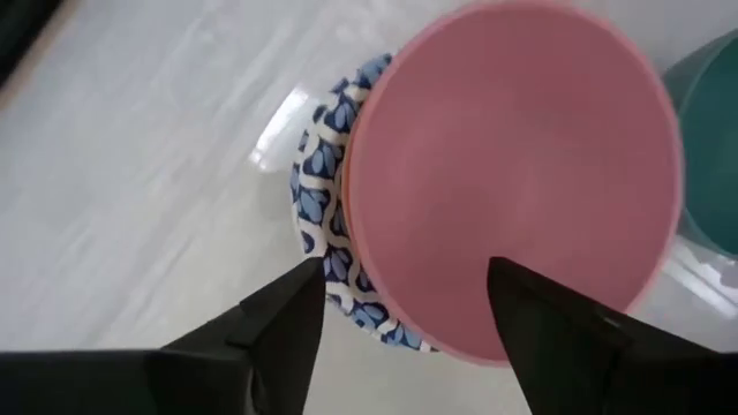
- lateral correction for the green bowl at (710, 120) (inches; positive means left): -9.4
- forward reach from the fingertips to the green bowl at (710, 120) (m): 0.182
